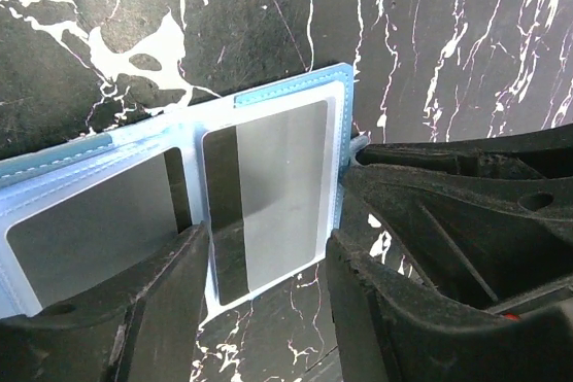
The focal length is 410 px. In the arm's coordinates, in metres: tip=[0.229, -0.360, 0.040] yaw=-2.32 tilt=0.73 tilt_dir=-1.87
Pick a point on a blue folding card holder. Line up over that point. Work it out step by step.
Blue folding card holder: pixel (46, 222)
Where the gripper would land: (239, 214)
Error right in the image ~ -0.064 m
Error up in the image ~ 0.028 m
Image right, in the arm's axes = (cos(yaw), sin(yaw)) = (cos(-2.32), sin(-2.32)) = (-0.681, -0.732)
Image up, in the arm's axes = (-sin(yaw), cos(yaw)) = (0.732, -0.681)
Move = error right * image right + error up * image up = -0.064 * (-0.681, -0.732) + 0.028 * (0.732, -0.681) = (0.064, 0.028) m
New position = tip + move = (0.229, -0.360) + (0.064, 0.028) = (0.293, -0.332) m
Distance to move = sqrt(0.064**2 + 0.028**2) = 0.070 m
Lined up already (within 0.02 m)? 0.070 >= 0.02, so no
